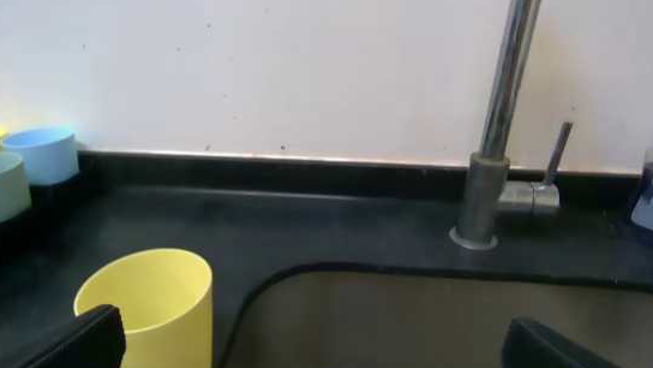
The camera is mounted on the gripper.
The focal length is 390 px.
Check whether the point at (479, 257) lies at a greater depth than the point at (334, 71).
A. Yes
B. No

B

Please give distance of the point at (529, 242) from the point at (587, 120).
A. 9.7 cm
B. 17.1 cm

B

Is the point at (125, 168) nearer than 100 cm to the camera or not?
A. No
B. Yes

B

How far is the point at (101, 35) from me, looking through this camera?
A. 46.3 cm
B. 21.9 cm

A

